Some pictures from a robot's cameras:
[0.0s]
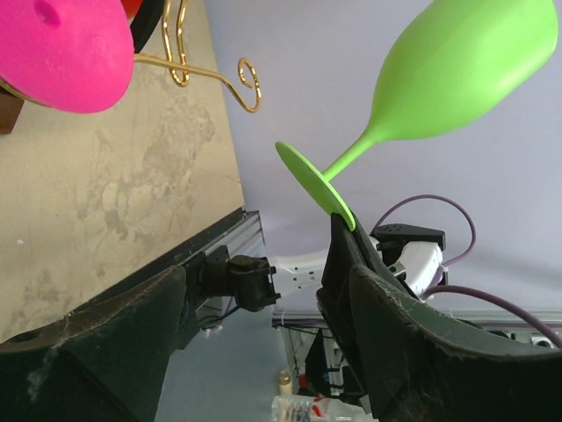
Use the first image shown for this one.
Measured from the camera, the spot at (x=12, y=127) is 14 inches away.
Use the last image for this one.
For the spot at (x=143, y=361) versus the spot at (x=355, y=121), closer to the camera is the spot at (x=143, y=361).
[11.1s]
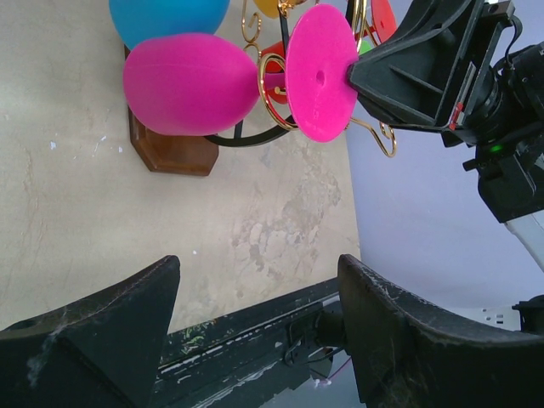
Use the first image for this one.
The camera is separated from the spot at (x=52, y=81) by 5 inches.
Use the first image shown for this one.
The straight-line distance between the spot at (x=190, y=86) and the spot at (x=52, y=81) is 23 inches.
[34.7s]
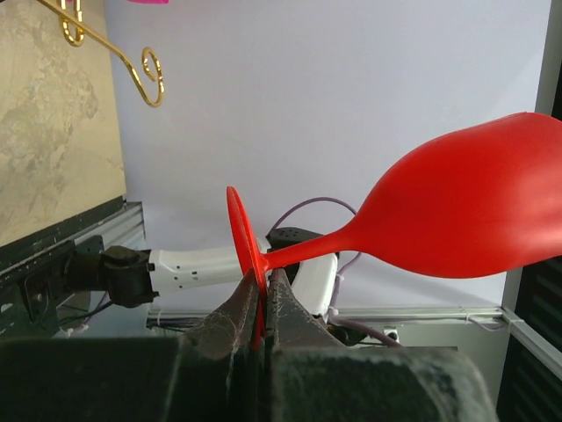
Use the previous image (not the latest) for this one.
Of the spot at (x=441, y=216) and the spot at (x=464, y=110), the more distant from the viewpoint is the spot at (x=441, y=216).
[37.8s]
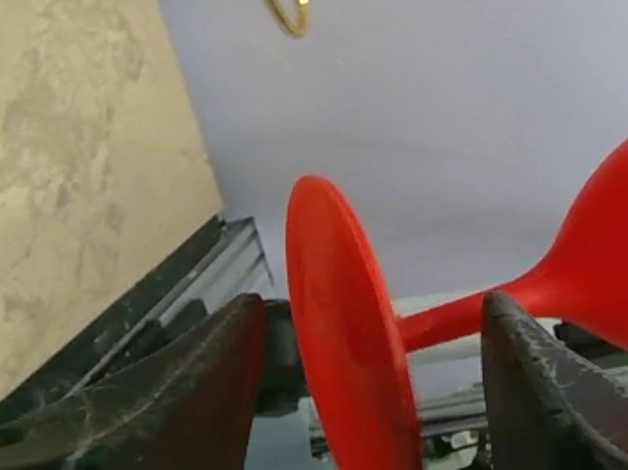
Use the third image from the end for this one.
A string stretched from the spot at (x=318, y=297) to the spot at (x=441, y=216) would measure 14 inches.
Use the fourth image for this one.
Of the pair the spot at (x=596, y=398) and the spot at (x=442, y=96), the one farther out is the spot at (x=442, y=96).
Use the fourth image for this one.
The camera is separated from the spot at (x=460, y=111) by 30 inches.
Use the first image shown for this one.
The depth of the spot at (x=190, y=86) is 26 inches.
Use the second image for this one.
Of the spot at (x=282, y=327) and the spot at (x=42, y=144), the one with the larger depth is the spot at (x=282, y=327).
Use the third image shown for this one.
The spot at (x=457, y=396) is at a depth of 1 inch.
